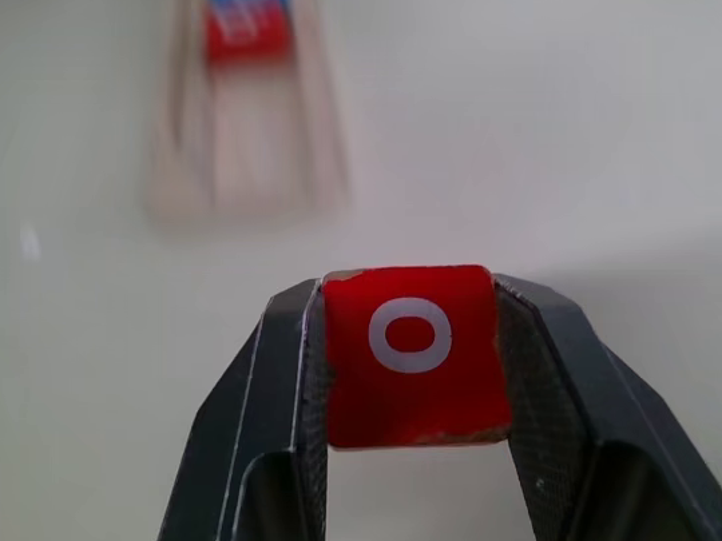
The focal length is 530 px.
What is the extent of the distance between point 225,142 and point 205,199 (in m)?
0.023

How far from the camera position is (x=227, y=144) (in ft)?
0.546

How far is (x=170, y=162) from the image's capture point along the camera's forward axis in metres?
0.164

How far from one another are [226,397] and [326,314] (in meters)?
0.035

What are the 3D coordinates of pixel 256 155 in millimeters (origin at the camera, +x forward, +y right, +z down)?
(164, -33, -36)

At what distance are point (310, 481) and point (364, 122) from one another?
0.130 meters

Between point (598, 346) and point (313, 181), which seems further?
point (313, 181)

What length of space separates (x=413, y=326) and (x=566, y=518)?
0.041 meters

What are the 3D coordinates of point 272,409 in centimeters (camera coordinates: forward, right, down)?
(6.3, -1.1, 1.7)

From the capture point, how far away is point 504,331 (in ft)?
0.298

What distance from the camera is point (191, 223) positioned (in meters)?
0.152

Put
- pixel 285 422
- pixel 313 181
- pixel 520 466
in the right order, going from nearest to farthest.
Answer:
pixel 285 422 < pixel 520 466 < pixel 313 181

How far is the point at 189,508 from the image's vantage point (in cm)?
5.5

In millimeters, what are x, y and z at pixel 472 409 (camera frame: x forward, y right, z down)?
(91, 19, 24)

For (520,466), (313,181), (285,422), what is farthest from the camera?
(313,181)

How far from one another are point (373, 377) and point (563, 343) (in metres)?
0.036

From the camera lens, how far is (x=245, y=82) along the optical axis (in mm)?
179

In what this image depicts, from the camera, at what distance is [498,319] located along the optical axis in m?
0.094

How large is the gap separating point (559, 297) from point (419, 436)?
0.033m

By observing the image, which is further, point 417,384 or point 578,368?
point 417,384

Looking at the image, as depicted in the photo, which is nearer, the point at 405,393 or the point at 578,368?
the point at 578,368

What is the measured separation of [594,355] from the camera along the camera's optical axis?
0.067 meters

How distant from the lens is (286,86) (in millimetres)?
178
